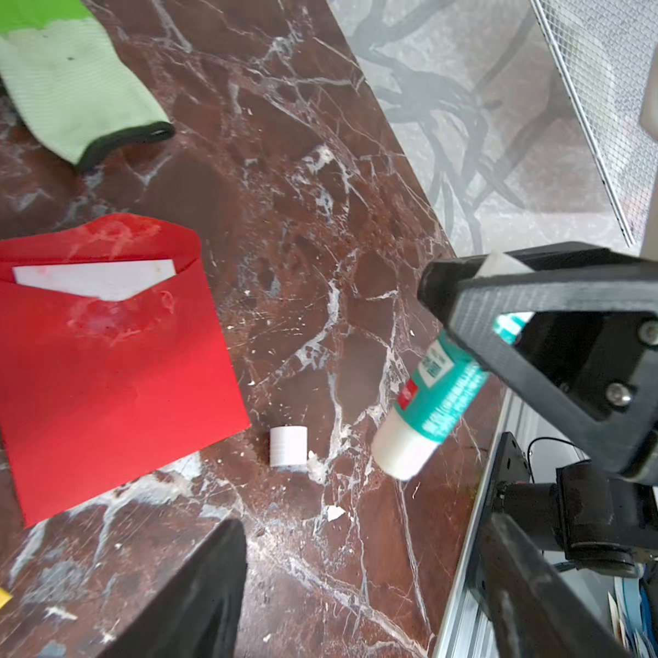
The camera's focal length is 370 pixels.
Q1. Trimming a strip off just one side edge, which side, right or left, would you crop to cut out the red envelope but keep the small white cap near (289, 447)?
A1. left

Q2. As the wrist camera sees it, which direction, left or right, brings the gripper toward contact with the red envelope?
A2. left

